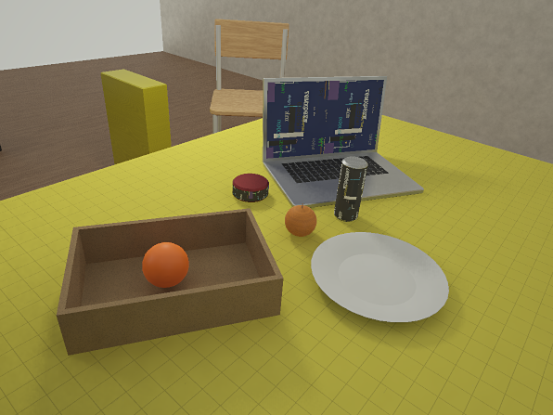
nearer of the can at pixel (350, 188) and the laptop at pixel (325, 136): The can
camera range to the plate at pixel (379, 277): 0.723 meters
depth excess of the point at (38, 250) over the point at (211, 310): 0.147 meters
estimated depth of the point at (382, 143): 1.288 meters
